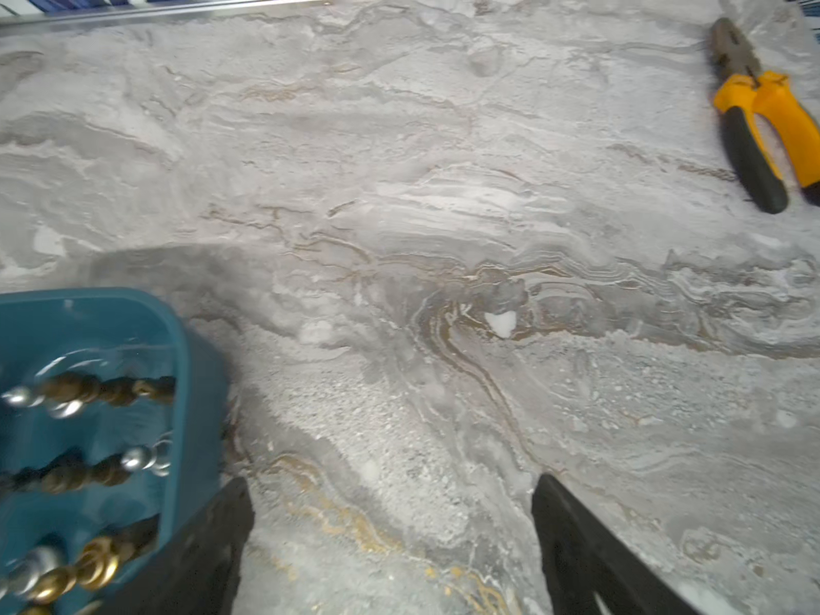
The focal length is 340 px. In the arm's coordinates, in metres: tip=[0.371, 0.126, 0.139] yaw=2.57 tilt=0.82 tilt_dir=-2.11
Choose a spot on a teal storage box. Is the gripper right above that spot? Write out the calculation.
Teal storage box: pixel (8, 340)
Spot straight below the gripper: (402, 463)
Error right in the image ≈ -0.247 m
Error up in the image ≈ 0.064 m
Image right, in the arm's axes = (cos(yaw), sin(yaw)) = (cos(2.57), sin(2.57)) = (-0.841, 0.541)
Image up, in the arm's axes = (-sin(yaw), cos(yaw)) = (-0.541, -0.841)
Move = error right × image right + error up × image up = -0.247 × (-0.841, 0.541) + 0.064 × (-0.541, -0.841) = (0.173, -0.187) m
Target = tip + move = (0.371, 0.126) + (0.173, -0.187) = (0.544, -0.061) m
Length of the move = √(0.173² + (-0.187)²) = 0.255 m
Lined up (within 0.02 m)? 0.255 ≥ 0.02, so no
